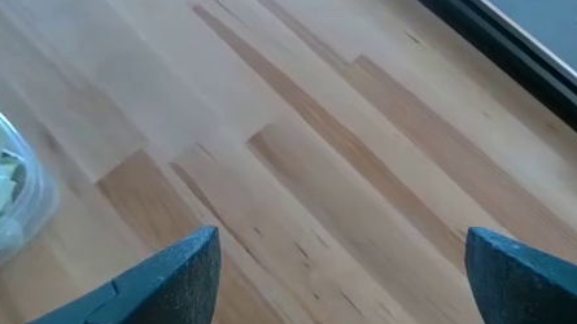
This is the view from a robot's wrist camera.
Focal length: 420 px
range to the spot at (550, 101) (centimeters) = 29.9
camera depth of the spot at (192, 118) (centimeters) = 29.9
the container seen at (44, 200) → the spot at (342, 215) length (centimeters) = 19.3
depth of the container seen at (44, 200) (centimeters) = 27.7
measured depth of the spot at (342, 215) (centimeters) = 27.5
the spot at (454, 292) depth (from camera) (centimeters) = 25.9
